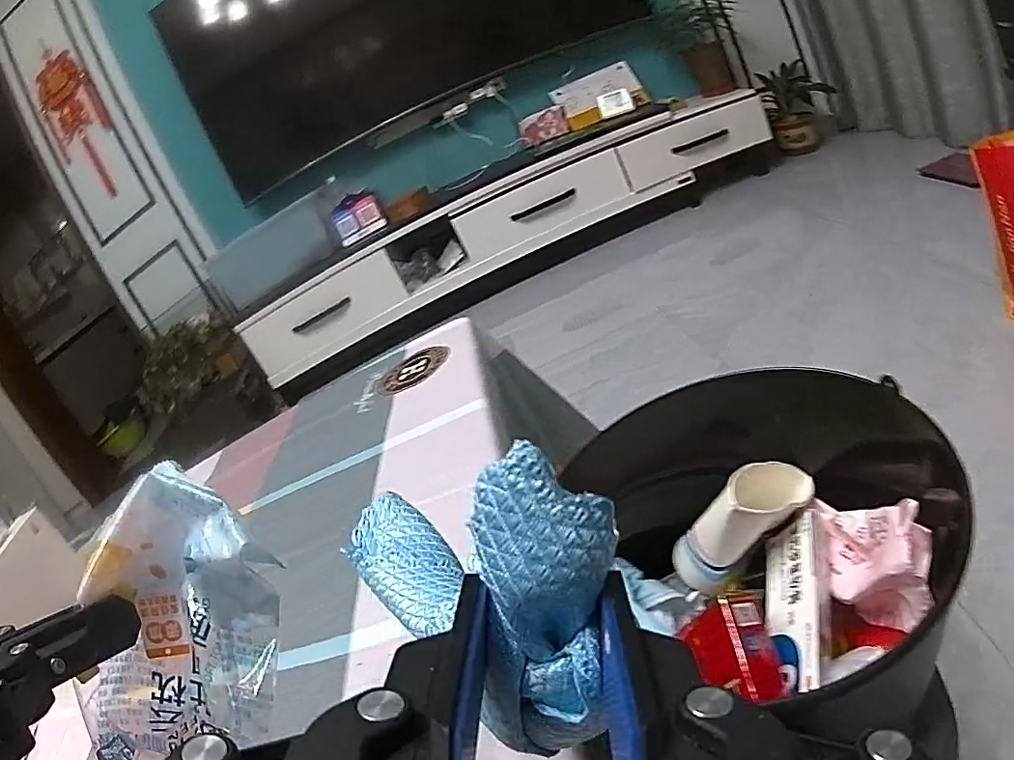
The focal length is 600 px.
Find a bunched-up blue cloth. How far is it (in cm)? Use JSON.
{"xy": [543, 557], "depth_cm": 10.4}
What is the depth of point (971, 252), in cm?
109.0
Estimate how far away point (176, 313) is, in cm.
205.2
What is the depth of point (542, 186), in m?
1.856
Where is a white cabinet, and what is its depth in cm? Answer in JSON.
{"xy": [517, 220], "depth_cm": 189.7}
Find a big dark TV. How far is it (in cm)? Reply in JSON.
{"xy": [402, 15], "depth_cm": 166.6}
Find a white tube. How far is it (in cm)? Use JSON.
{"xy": [739, 518], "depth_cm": 31.9}
